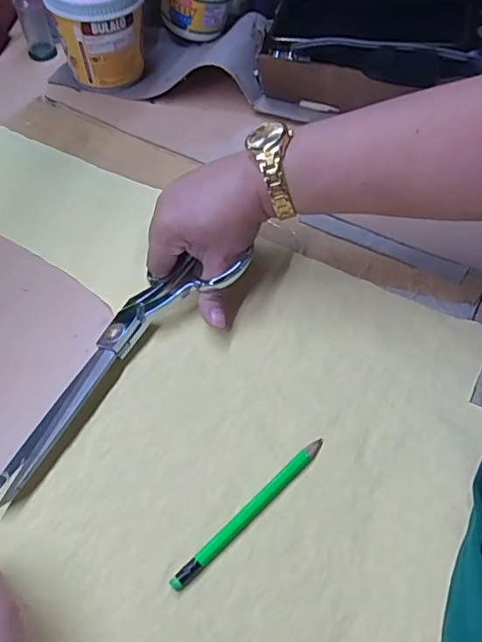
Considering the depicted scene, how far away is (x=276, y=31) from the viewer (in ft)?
1.494

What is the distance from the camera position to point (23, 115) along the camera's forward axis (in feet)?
1.645

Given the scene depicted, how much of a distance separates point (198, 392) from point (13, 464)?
12.4cm

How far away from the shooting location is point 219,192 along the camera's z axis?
0.325 m

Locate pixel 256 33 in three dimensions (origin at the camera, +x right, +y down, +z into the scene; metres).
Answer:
(0.016, -0.294, 0.520)

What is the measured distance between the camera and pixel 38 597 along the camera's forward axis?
26.4 cm

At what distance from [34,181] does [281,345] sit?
10.53 inches

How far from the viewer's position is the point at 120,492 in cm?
29.8

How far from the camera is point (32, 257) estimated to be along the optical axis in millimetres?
398

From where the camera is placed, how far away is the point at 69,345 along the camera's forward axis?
358mm

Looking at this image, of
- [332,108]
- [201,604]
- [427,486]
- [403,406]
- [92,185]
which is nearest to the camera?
[201,604]

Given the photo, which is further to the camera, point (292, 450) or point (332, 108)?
point (332, 108)

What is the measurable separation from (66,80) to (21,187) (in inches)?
6.34

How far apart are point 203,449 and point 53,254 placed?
206mm

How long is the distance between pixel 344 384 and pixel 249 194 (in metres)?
0.143

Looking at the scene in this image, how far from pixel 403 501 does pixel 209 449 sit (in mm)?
120

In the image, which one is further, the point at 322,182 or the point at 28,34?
the point at 28,34

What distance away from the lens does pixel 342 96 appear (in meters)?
0.482

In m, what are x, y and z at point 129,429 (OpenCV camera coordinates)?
(-0.072, 0.071, 0.321)

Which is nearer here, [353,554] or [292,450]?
[353,554]

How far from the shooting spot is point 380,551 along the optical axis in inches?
11.18

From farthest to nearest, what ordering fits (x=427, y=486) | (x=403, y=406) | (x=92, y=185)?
(x=92, y=185)
(x=403, y=406)
(x=427, y=486)

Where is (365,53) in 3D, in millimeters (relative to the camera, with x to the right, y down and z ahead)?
(104, -224, 430)
